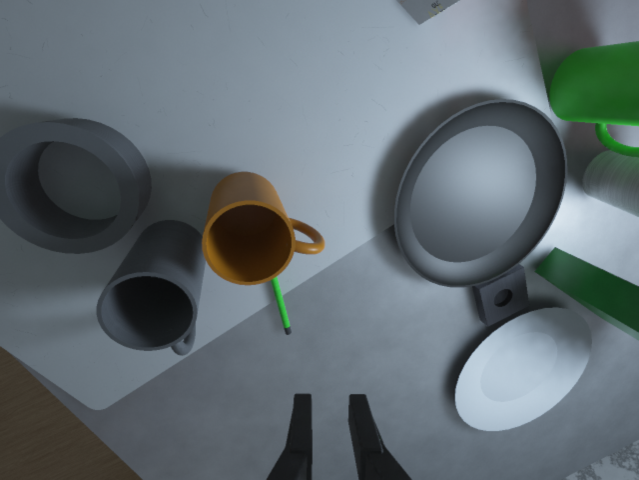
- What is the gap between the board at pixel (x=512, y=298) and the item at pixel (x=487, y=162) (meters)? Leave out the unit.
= 0.010
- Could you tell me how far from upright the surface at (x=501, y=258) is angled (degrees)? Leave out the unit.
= 60
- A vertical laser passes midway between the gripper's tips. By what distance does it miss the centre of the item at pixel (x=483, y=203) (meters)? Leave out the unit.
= 0.239
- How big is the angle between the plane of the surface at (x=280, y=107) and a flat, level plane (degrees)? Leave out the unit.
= 0
